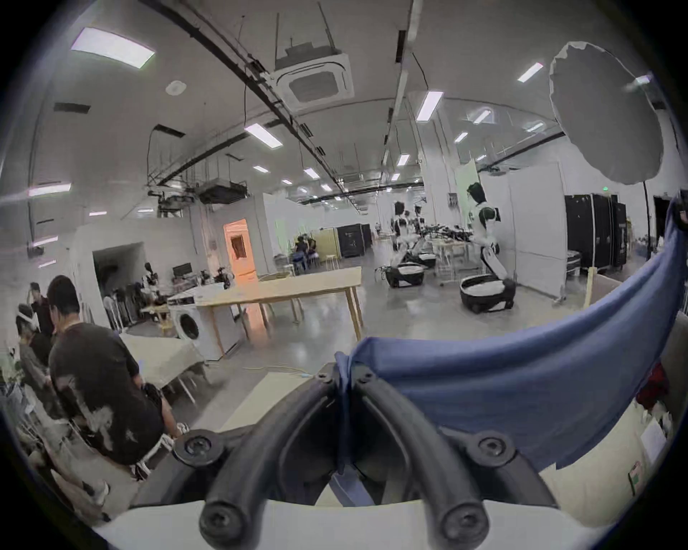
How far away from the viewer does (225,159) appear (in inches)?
244.83

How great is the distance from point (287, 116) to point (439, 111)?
14.001 feet

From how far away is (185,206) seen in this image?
5480mm

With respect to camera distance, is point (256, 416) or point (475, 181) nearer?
point (256, 416)

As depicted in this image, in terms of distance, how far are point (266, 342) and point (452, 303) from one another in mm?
2535

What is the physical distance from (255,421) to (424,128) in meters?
6.678

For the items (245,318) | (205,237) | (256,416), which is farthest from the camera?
(205,237)

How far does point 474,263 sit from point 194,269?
8.510 meters

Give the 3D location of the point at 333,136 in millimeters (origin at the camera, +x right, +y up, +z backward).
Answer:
(-394, 5246, -6539)

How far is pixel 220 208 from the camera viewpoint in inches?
253.43

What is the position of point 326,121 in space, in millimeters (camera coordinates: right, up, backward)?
(-567, 5079, -5444)

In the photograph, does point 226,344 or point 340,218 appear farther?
point 340,218

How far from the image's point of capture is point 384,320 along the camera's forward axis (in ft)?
8.287

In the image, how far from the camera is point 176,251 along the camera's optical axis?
535.0cm

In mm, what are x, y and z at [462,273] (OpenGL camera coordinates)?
(2365, 55, -3631)

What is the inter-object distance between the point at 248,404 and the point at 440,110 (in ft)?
23.532

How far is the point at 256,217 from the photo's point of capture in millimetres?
6276

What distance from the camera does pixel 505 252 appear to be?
266.0 centimetres

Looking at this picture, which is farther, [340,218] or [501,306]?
[340,218]

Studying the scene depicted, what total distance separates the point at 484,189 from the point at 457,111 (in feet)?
14.676

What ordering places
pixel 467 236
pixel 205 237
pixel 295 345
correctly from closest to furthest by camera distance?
pixel 467 236, pixel 295 345, pixel 205 237

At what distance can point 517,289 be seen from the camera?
2325mm

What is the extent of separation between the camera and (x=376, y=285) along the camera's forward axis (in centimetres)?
415.0
